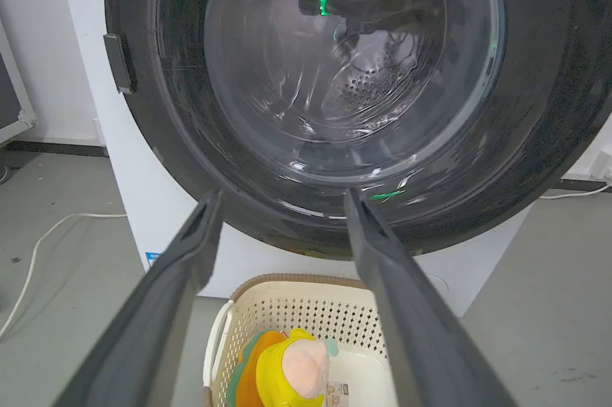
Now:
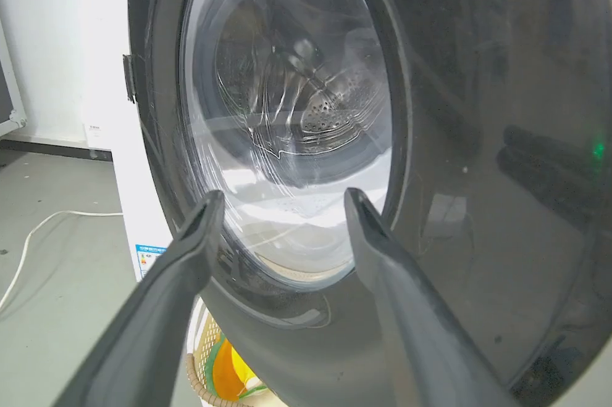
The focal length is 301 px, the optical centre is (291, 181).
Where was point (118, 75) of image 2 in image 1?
[104, 58]
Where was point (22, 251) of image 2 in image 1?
[31, 259]
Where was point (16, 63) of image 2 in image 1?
[21, 61]
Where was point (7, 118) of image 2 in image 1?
[15, 118]
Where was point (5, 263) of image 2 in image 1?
[17, 272]
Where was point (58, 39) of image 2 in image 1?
[60, 32]
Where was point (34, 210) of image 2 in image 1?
[47, 214]
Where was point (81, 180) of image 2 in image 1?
[94, 180]
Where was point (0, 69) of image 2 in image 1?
[4, 68]
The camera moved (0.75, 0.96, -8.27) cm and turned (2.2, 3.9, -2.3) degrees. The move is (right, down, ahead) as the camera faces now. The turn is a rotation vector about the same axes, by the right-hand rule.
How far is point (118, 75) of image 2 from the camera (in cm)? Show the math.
Match in image 1: (104, 58)
Lens distortion: small
Corrected for the turn = (104, 58) rotated by (-2.2, -3.9, 2.3) degrees = (83, 58)
Shift in x = 83 - 118 = -35 px
Pixels from centre = 83 - 291 = -208 px
Depth = (focal length · move right - pixels from centre · move ahead) / shift = (301 · 0.75 - (-208) · (-8.27)) / (-35) = (225.75 - 1720.16) / (-35) = -1494.41 / (-35) = 42.7 cm
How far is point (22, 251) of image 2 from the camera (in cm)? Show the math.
Match in image 1: (31, 259)
Lens distortion: too large to triangulate
Estimated depth ≈ 72.1 cm
